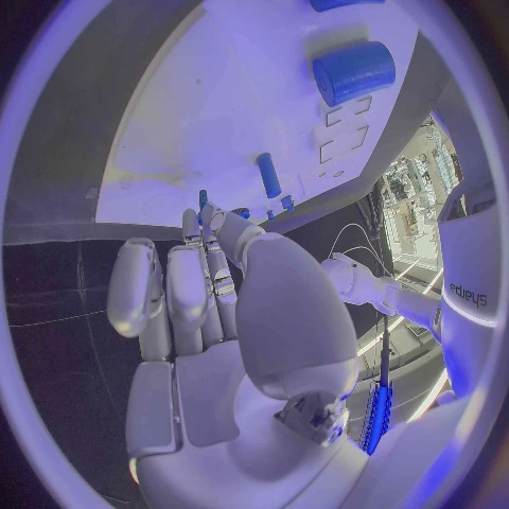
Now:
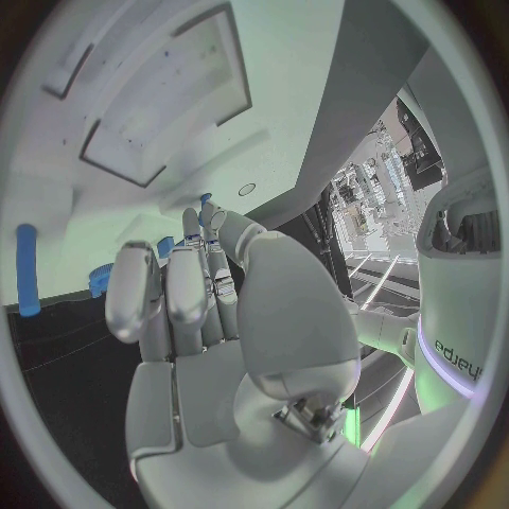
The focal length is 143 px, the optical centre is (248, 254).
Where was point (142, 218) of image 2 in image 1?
[289, 178]
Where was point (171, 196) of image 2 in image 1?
[309, 170]
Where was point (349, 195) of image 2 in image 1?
[400, 191]
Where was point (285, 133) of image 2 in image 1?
[362, 147]
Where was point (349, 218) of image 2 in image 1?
[399, 217]
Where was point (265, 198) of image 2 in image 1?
[341, 182]
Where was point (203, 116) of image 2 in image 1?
[347, 145]
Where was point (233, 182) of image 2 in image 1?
[334, 169]
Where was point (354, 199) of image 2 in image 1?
[405, 196]
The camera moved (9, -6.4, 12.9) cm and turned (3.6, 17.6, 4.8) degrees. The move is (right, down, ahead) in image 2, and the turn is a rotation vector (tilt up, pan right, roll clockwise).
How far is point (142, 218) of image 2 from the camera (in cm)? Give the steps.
In image 1: (289, 178)
Lens distortion: too large to triangulate
Depth ≈ 11.3 cm
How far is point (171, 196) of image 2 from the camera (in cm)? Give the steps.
In image 1: (309, 170)
Lens distortion: too large to triangulate
Depth ≈ 11.0 cm
